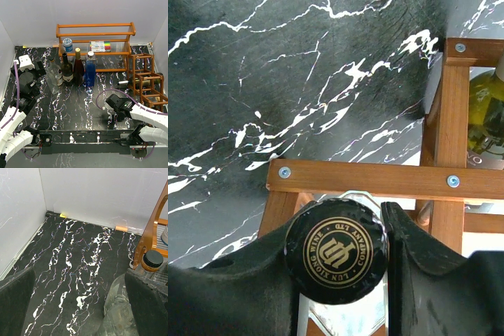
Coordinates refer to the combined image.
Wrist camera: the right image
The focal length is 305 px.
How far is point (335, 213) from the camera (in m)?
0.087
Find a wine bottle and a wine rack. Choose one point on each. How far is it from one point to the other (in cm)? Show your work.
Wine bottle: at (336, 260), depth: about 8.5 cm
Wine rack: at (450, 181), depth: about 18.7 cm
Gap across the image: about 6.3 cm
Depth gap = 18.7 - 8.5 = 10.2 cm
Straight-line distance = sqrt(gap across the image^2 + depth gap^2) = sqrt(6.3^2 + 10.2^2) = 12.0 cm
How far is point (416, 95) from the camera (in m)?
0.276
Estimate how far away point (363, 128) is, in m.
0.253
